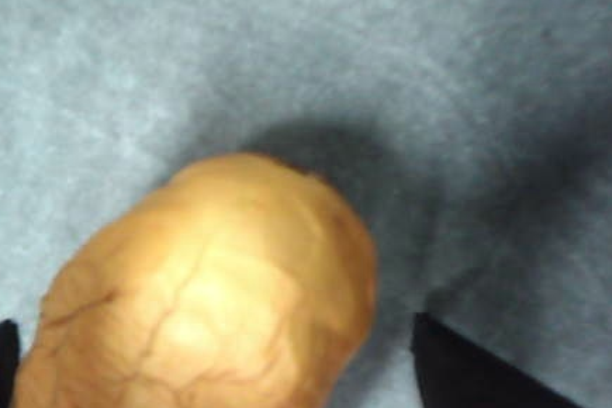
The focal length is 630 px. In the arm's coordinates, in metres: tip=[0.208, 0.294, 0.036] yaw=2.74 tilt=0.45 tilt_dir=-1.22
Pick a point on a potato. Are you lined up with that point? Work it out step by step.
Potato: pixel (200, 328)
Where the gripper would land: (219, 338)
Error right in the picture ≈ 0.008 m (measured parallel to the ground, though from here the point appears left of the landing spot)
Error up in the picture ≈ 0.012 m
Picture right, in the arm's axes = (cos(yaw), sin(yaw)) = (cos(2.74), sin(2.74)) = (-0.920, 0.391)
Picture up, in the arm's axes = (-sin(yaw), cos(yaw)) = (-0.391, -0.920)
Move = error right × picture right + error up × picture up = 0.008 × (-0.920, 0.391) + 0.012 × (-0.391, -0.920) = (-0.012, -0.008) m
New position = tip + move = (0.208, 0.294) + (-0.012, -0.008) = (0.196, 0.286) m
Length of the move = √((-0.012)² + (-0.008)²) = 0.014 m
Lined up (within 0.02 m)? 0.014 < 0.02, so yes
